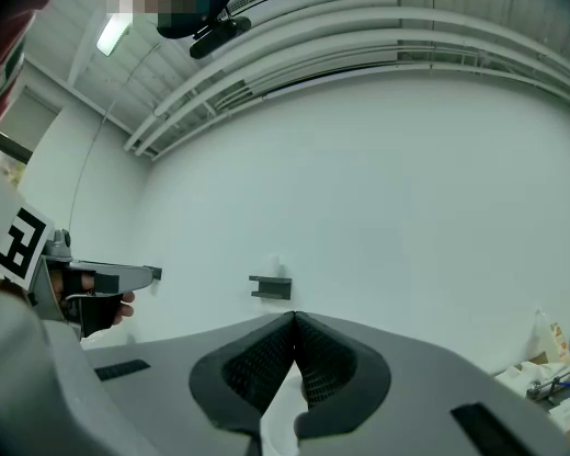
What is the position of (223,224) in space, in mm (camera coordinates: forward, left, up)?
(987, 380, 24)

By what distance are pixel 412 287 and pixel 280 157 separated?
0.956 metres

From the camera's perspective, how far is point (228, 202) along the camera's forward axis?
1030 mm

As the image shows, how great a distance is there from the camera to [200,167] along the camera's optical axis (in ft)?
4.445

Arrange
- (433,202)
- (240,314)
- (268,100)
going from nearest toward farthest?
(433,202), (240,314), (268,100)

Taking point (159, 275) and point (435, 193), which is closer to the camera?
point (435, 193)

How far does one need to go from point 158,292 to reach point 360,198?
1.539 meters

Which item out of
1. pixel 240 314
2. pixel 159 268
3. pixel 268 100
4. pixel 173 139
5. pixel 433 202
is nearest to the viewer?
pixel 433 202

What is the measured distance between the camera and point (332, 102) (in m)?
0.968

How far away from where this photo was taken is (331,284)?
2.054 ft

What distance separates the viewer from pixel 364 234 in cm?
63.3

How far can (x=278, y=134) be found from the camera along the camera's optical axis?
105.7 cm

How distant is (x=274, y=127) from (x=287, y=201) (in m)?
0.654

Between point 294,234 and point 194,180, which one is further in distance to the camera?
point 194,180

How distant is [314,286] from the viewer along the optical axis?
2.141 ft

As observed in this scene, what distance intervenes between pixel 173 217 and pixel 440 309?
1788 mm

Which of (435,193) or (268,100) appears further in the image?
(268,100)

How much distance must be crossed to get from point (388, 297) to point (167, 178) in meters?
2.213

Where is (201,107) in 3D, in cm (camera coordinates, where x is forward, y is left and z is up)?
(156.8, 97.8, 137.5)

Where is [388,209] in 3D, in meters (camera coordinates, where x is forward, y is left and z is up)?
(0.620, -0.435, 0.079)

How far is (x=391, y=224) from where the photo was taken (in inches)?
23.47

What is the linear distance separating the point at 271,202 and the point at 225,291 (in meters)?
0.538

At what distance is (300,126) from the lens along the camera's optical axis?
1.000 meters
